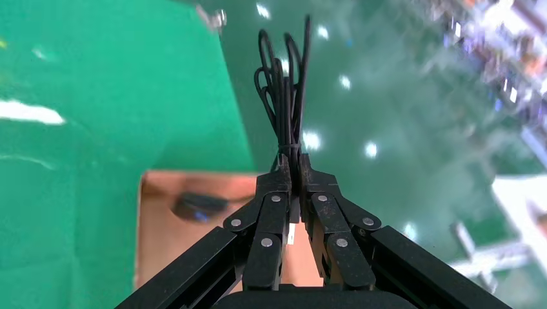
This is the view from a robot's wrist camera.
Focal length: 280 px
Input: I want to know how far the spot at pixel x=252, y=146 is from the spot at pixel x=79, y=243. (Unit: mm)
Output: 313 millimeters.
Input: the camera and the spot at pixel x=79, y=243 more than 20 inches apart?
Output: No.
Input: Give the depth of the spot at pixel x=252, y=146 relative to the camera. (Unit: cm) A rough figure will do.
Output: 55 centimeters.
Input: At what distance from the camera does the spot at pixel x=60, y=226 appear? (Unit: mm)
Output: 326 millimeters.
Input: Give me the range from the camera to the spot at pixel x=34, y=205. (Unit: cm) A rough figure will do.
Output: 32 centimeters.
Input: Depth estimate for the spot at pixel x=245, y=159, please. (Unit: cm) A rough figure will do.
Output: 52 centimeters.
